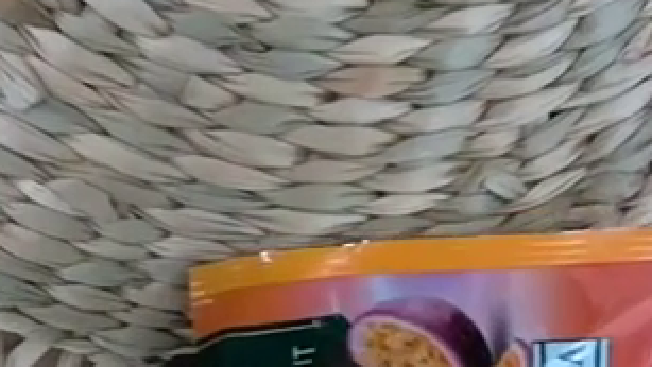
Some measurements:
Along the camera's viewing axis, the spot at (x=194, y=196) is 10.4 centimetres out.
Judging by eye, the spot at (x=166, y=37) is 9.7 centimetres from the camera.
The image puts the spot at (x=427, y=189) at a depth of 11.6 centimetres.
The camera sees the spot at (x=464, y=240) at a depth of 10.9 centimetres.
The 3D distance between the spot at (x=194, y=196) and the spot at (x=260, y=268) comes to 1.5 centimetres.
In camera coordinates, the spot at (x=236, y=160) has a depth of 10.5 centimetres.
